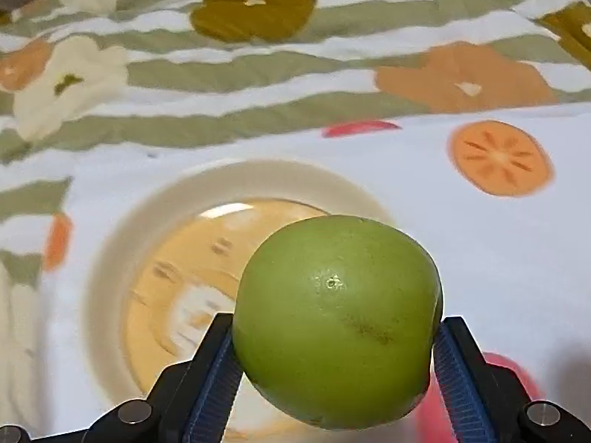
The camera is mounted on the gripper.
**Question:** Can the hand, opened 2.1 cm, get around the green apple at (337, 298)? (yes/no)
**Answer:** no

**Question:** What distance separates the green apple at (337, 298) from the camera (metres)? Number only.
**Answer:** 0.092

